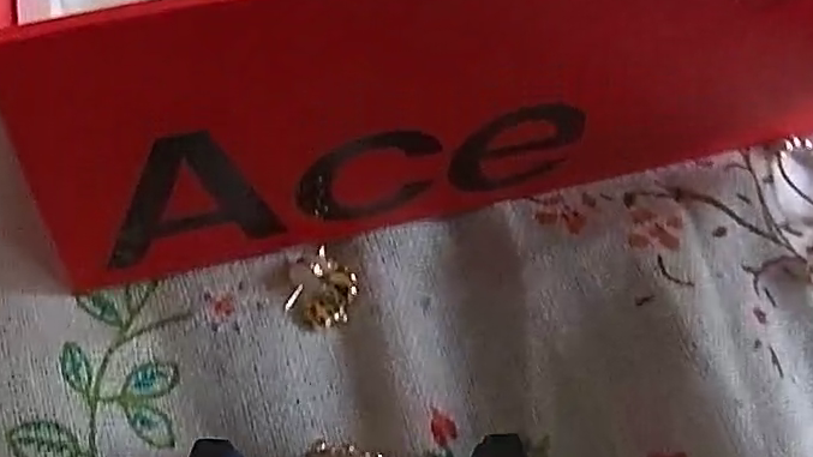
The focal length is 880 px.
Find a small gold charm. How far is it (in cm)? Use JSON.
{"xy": [320, 284], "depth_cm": 13.1}
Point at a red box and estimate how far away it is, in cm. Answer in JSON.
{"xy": [186, 127], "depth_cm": 10.3}
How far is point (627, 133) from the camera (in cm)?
13.4
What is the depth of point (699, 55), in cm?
12.0
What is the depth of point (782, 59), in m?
0.127
